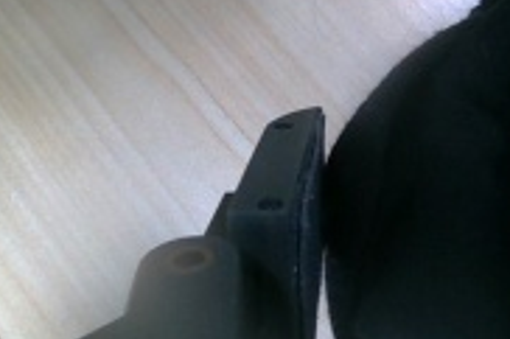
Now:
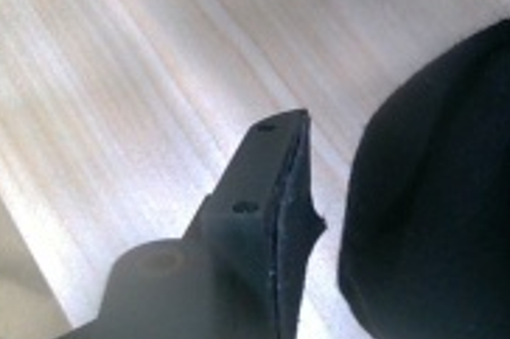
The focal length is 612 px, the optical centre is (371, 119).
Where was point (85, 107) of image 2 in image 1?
[20, 148]
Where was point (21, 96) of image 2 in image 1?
out of view
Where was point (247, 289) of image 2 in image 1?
on the gripper
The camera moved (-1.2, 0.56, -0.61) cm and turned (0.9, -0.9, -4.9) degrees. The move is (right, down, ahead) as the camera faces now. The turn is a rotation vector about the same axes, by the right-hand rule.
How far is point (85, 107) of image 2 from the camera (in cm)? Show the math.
Match in image 1: (20, 148)
Lens distortion: small
Without the rotation = (20, 148) rotated by (-0.9, 0.9, 4.9) degrees = (31, 128)
Shift in x = 31 - 85 = -54 px
Pixels from centre = 31 - 371 = -340 px
Depth = (focal length * move right - pixels from centre * move ahead) / shift = (612 * (-1.2) - (-340) * (-0.61)) / (-54) = (-734.4 - 207.4) / (-54) = -941.8 / (-54) = 17.4 cm
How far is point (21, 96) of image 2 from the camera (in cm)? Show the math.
Match in image 1: out of view, so can't triangulate
Estimated depth ~ 17.6 cm
